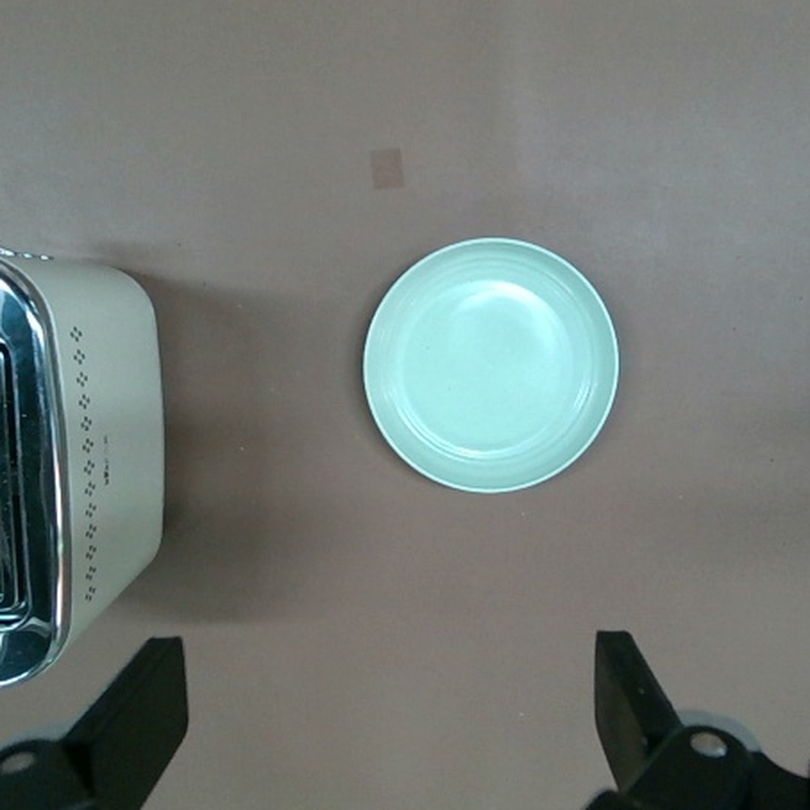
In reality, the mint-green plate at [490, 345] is 19.9 centimetres wide.
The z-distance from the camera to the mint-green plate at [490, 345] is 55.3 centimetres.
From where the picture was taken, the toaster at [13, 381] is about 36.5 centimetres away.
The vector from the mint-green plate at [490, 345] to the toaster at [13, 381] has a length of 32.8 centimetres.
